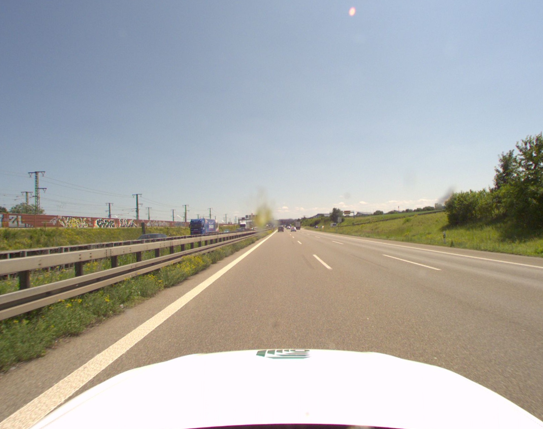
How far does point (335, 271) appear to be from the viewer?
10907 millimetres

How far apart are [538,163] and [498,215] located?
25.8 ft

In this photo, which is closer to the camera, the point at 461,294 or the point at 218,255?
the point at 461,294

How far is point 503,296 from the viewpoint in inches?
264

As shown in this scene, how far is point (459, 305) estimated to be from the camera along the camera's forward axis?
19.7 feet

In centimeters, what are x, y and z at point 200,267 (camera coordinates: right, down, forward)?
(-248, 186, 1151)

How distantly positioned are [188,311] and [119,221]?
78.5m

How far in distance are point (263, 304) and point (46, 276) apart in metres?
4.53

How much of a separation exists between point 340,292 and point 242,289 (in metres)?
2.40

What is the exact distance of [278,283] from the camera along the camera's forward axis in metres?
8.68

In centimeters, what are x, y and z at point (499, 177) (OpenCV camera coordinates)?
(2500, -392, 3540)

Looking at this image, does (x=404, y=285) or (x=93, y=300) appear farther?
(x=404, y=285)

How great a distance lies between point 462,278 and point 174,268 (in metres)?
8.17

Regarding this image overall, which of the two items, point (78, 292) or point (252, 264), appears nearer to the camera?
point (78, 292)

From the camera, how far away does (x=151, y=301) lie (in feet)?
22.6

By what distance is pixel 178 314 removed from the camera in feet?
19.1

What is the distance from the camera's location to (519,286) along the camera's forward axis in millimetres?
7754

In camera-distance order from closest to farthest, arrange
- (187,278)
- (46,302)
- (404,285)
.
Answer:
(46,302) < (404,285) < (187,278)

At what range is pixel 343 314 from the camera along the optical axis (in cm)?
556

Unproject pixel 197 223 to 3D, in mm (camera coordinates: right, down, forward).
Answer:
(-14474, 1913, 64341)

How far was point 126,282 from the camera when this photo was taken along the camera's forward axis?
717 cm

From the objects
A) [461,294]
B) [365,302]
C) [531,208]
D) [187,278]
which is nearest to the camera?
[365,302]

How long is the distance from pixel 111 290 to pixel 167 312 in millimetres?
1262
